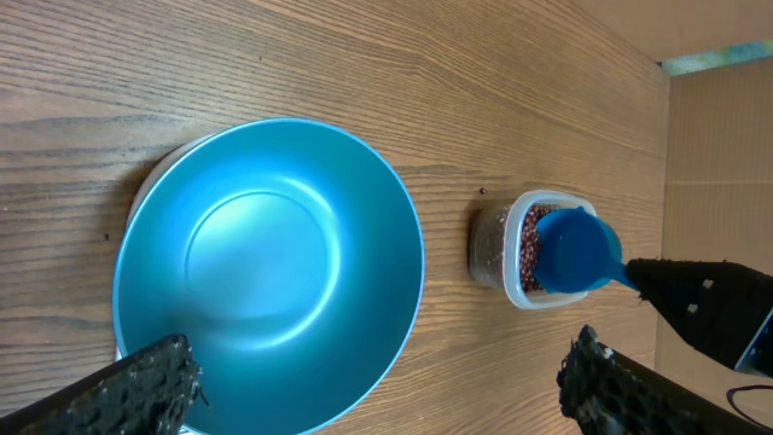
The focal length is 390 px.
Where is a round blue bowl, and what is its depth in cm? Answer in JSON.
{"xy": [269, 266], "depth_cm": 26.3}
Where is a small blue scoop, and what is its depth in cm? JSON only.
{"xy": [581, 251], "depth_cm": 38.6}
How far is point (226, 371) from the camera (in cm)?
23.2
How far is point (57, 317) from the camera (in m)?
0.23
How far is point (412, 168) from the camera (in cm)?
38.0
